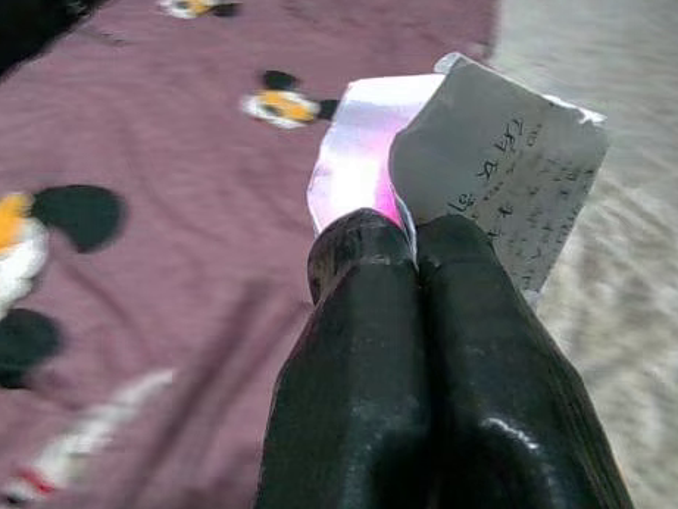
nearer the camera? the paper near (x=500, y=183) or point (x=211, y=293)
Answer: paper near (x=500, y=183)
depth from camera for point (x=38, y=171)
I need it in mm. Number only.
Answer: 635
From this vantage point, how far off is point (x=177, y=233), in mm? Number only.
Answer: 582
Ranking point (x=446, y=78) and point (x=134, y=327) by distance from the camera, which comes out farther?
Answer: point (x=134, y=327)
